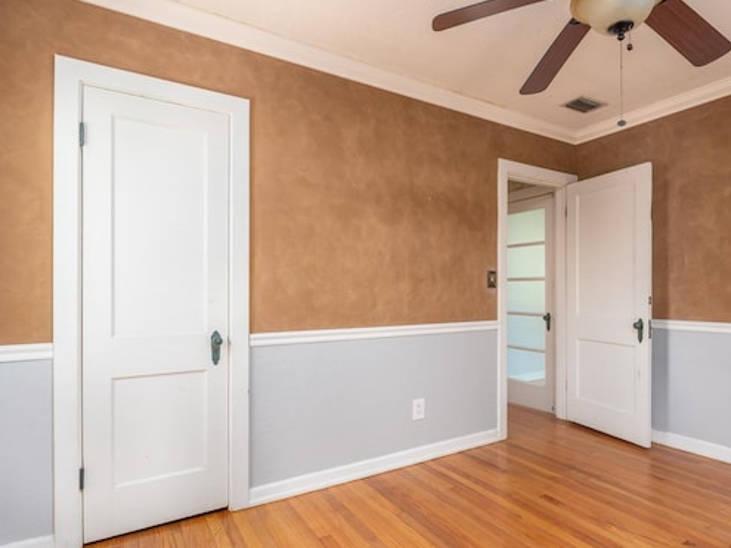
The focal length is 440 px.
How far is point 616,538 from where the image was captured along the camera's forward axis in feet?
6.32

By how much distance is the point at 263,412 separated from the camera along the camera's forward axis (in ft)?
8.05

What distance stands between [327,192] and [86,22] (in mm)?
1323

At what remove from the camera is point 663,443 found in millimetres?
3058

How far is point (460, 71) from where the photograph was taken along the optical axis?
2808mm

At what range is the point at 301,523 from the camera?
2208 mm

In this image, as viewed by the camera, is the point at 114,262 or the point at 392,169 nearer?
the point at 114,262

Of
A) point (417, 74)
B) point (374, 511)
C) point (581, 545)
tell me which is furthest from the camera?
point (417, 74)

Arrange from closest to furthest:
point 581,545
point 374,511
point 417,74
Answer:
point 581,545 < point 374,511 < point 417,74

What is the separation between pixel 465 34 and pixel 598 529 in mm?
2616

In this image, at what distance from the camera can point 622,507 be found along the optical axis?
2196mm

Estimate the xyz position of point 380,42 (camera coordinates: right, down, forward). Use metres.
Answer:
(0.09, -1.30, 2.51)

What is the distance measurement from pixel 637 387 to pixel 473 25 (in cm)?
264

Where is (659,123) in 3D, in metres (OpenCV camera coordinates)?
(2.24, -1.15, 3.21)

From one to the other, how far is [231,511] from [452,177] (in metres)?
2.46

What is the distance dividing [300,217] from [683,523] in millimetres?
2526

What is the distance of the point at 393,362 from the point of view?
2859 millimetres

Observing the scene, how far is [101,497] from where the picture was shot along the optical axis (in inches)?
82.9

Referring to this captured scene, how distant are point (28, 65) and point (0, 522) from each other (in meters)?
1.92

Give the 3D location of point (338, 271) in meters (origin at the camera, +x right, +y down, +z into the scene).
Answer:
(-0.15, -0.02, 2.67)

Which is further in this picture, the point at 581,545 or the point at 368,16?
the point at 368,16

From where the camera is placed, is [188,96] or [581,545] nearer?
[581,545]

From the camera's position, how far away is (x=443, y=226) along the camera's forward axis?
121 inches
